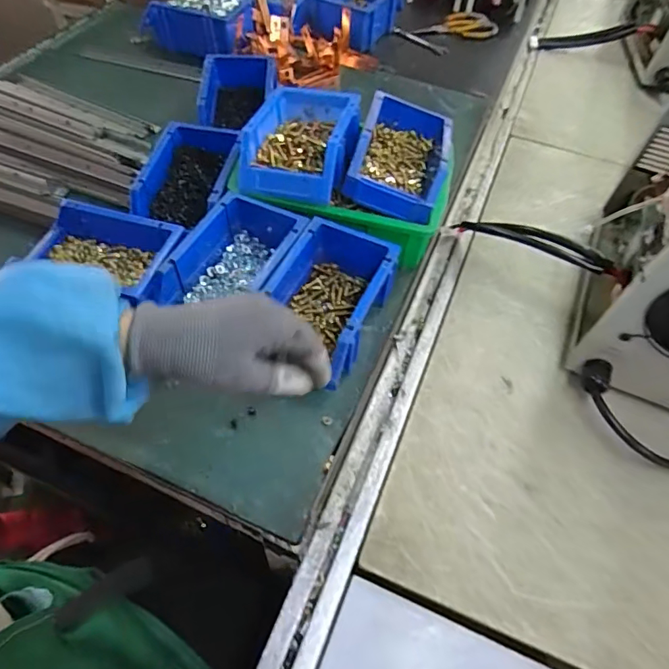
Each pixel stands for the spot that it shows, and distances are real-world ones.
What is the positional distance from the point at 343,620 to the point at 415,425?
18.4 centimetres

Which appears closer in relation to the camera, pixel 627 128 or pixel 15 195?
pixel 15 195

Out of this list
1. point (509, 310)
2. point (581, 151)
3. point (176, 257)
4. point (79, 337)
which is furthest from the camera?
point (581, 151)

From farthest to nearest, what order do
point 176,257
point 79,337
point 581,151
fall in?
point 581,151
point 176,257
point 79,337

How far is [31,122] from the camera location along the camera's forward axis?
0.68 m

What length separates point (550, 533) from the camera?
426 millimetres

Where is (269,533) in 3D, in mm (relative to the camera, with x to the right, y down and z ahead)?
(-54, 164, 393)

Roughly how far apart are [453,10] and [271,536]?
3.589 ft

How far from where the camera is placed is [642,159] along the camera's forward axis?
0.59m

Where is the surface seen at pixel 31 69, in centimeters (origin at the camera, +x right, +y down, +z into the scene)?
(-51.0, -44.6, 79.9)

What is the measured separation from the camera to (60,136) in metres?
0.67

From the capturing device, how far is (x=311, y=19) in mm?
909

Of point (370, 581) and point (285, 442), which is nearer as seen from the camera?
point (370, 581)

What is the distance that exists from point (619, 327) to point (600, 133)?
53.1 cm

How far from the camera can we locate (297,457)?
16.97 inches

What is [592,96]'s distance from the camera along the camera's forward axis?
868 mm

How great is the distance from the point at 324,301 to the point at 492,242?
0.27 m

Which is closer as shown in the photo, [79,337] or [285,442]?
[79,337]

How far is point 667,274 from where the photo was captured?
1.235 feet

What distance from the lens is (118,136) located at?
68.0cm

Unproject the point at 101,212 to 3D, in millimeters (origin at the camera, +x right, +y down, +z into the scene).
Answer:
(-247, -130, 504)

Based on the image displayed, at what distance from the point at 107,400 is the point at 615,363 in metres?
0.45

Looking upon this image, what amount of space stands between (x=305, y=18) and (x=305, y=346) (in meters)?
0.83
